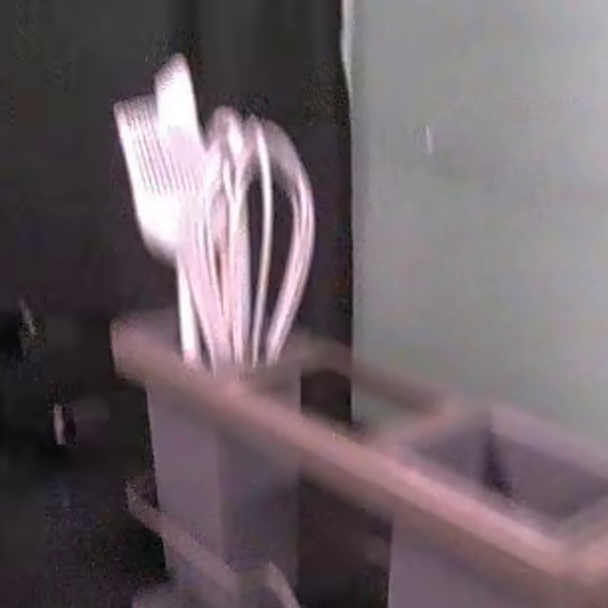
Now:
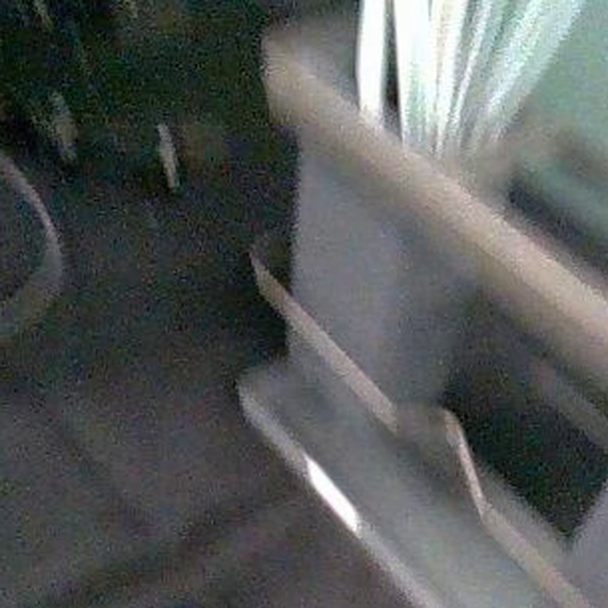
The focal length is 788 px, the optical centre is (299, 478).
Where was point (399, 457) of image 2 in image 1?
out of view
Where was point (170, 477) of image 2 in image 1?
out of view
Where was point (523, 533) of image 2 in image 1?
out of view
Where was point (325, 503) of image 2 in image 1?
out of view
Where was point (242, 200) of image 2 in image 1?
[139, 471]
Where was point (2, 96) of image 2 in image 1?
out of view
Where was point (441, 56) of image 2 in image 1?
[228, 315]
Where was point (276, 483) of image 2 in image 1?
out of view
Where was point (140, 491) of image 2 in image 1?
out of view
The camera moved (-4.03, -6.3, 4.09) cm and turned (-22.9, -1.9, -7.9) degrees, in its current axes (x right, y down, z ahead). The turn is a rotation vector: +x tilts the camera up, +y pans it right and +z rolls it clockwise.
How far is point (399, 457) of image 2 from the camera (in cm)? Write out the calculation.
Match in image 1: out of view, so can't triangulate
Depth ≈ 31.6 cm
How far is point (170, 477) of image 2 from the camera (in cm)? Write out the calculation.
Match in image 1: out of view, so can't triangulate
Depth ≈ 31.8 cm
